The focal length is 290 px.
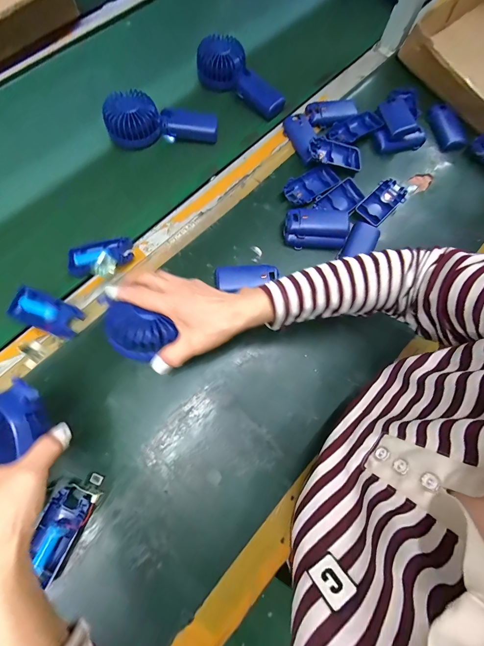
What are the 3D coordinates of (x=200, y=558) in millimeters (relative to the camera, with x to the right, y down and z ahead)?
(-48, 269, 330)

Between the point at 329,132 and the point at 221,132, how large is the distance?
0.700 feet

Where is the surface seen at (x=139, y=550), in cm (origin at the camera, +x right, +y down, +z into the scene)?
(-11.8, 26.2, 33.3)

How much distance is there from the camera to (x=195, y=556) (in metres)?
0.330

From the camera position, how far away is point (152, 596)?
0.321 metres

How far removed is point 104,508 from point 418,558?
1.072ft

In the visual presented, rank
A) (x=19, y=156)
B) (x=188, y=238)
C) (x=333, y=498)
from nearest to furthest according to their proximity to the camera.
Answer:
(x=333, y=498) < (x=188, y=238) < (x=19, y=156)

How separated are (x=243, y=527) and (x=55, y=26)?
899mm

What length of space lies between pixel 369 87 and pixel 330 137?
0.197 meters

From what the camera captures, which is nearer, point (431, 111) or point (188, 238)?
point (188, 238)

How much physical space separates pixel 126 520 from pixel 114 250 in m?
0.353

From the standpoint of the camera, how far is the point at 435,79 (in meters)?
0.573

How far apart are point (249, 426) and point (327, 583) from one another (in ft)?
0.617

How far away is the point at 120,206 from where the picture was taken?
0.562 m

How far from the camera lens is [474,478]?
0.629ft

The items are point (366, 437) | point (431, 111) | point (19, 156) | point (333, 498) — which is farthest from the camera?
point (431, 111)

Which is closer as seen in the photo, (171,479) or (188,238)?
(171,479)

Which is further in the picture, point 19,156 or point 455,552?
point 19,156

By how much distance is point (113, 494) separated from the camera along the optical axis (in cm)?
34.5

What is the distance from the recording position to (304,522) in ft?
0.781

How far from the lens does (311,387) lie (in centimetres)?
39.1

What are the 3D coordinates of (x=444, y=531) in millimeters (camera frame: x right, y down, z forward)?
(126, 129, 179)

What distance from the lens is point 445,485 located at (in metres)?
0.201
